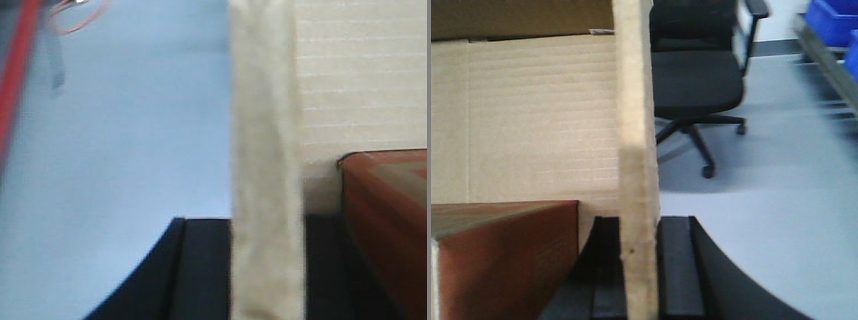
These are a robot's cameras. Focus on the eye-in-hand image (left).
How do the spot at (235, 105) and the spot at (321, 158) compare, which is closer to the camera? Answer: the spot at (235, 105)
camera to the box at (417, 21) distance pls Answer: 25.2 cm
How far is it from the box at (417, 21) over to the spot at (51, 214)? Answer: 96.3 cm
whats closer to the camera the spot at (316, 141) or the spot at (51, 214) Answer: the spot at (316, 141)
